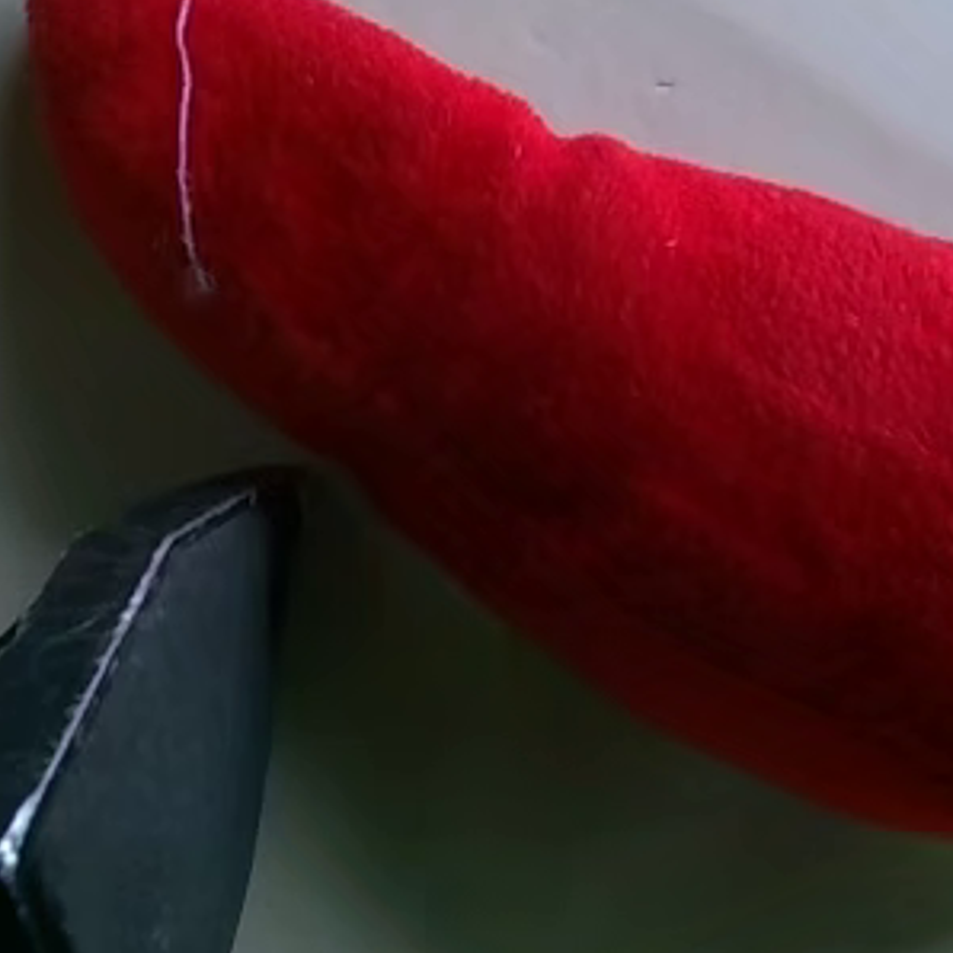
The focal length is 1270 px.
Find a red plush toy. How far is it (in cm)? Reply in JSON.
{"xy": [817, 484], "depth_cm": 8.0}
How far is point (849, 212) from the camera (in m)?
0.093
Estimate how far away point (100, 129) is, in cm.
8.9
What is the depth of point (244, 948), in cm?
9.4
